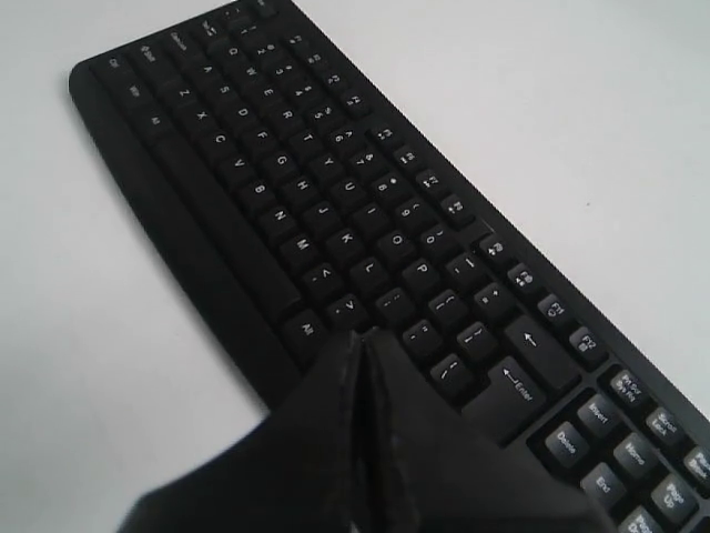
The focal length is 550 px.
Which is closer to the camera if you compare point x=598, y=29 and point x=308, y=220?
Point x=308, y=220.

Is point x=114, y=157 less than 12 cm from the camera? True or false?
False.

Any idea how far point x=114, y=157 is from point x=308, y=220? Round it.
Approx. 11 cm.

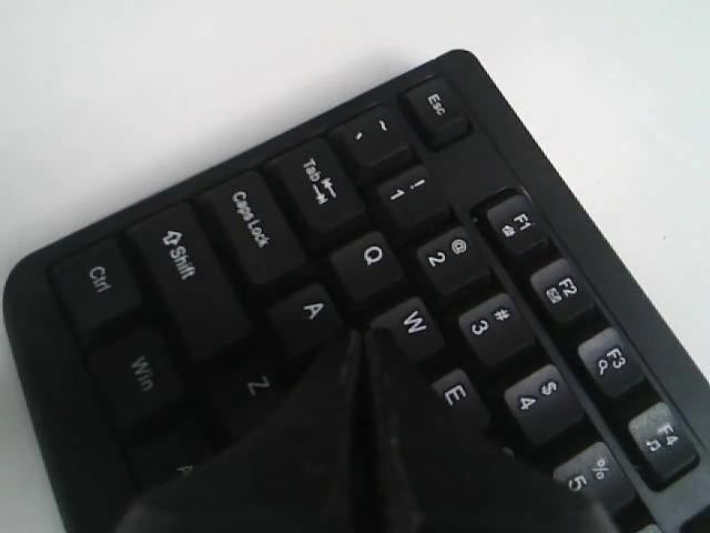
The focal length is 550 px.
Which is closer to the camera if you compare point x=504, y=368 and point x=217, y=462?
Point x=217, y=462.

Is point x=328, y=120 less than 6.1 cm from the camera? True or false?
False.

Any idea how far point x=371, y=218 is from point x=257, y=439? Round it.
Approx. 7 cm.

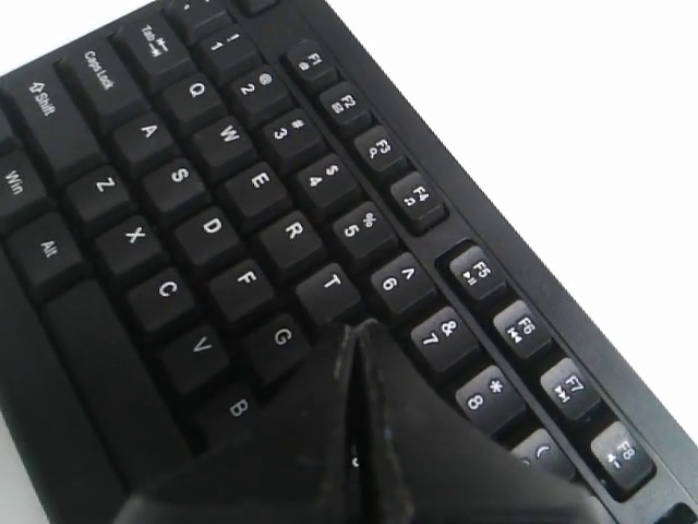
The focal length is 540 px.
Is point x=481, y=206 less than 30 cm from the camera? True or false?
True.

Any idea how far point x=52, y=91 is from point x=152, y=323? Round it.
Approx. 8 cm.

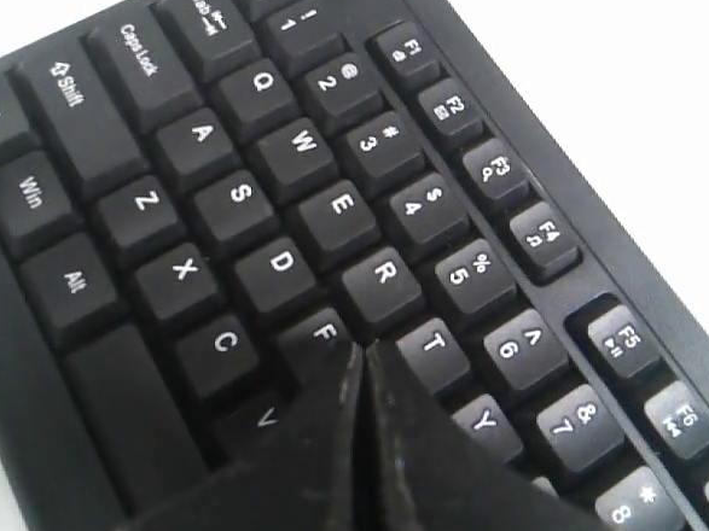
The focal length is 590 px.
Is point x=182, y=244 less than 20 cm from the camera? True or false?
True.

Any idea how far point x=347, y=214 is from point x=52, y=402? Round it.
Approx. 7 cm.

